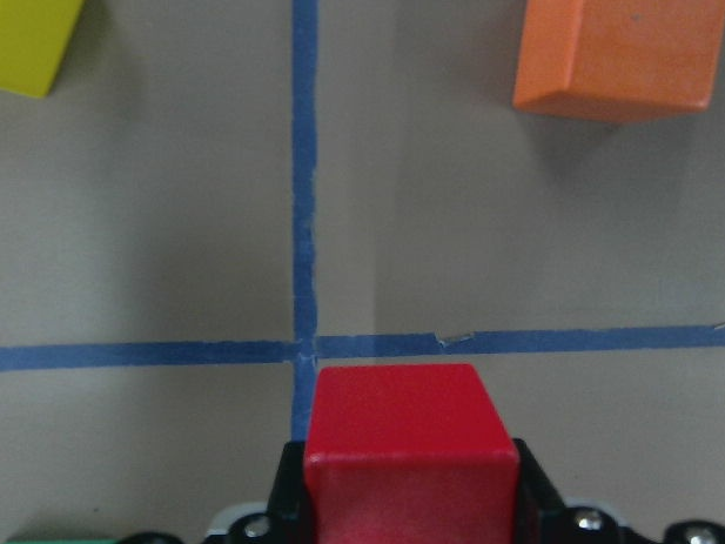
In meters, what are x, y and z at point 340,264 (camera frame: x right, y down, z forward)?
(-0.009, -0.003, 0.221)

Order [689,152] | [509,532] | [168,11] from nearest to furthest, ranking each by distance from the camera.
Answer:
1. [509,532]
2. [168,11]
3. [689,152]

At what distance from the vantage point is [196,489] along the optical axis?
232mm

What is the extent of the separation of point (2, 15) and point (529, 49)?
17.1 centimetres

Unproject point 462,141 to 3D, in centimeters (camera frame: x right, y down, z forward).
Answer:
(4.0, -5.2, 21.7)

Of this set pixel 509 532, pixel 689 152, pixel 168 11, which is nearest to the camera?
pixel 509 532

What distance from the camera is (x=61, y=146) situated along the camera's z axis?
20.6 cm

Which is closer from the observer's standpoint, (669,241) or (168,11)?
(168,11)

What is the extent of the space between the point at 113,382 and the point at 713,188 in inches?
10.29

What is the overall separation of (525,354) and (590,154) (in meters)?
0.087

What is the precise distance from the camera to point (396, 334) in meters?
0.228

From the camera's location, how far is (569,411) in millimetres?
239

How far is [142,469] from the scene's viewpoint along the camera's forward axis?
22.9 cm

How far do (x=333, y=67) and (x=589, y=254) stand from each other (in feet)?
0.423

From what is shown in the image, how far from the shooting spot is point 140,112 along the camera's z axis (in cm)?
20.7

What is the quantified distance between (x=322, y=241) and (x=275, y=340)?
0.045 meters

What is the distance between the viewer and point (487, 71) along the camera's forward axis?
21.2 cm

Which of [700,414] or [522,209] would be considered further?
[700,414]

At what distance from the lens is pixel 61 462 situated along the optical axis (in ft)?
0.741

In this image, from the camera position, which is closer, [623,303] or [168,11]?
[168,11]

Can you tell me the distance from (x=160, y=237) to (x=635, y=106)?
17.8cm

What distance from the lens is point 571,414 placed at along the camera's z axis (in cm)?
23.9

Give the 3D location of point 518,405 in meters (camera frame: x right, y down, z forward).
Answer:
(0.068, 0.058, 0.236)
